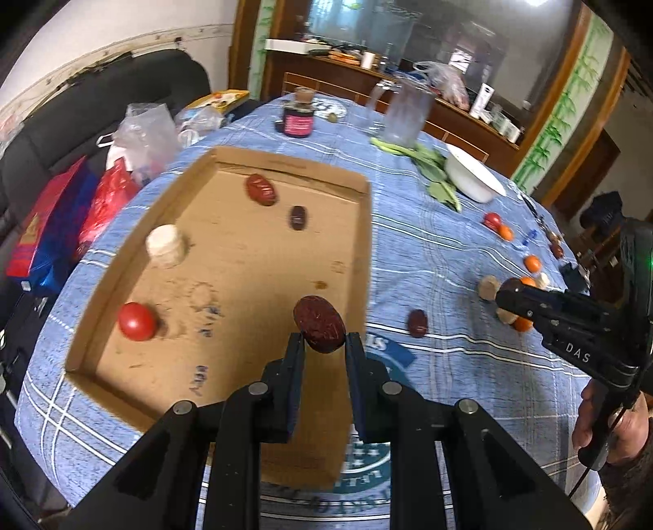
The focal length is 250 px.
Q1. Would the small dark date @ (318,321) make it through a 0.9 cm-wide passage? True or false?
A1. false

Q2. longest dimension the small dark date @ (318,321)
A2. ~3.0 cm

Q3. Estimate the camera's range to the shallow cardboard tray.
A3. ~21.9 cm

Q4. Please tell me whether the red tomato @ (137,323) or the small dark date @ (318,321) is farther from the camera.
A4. the red tomato

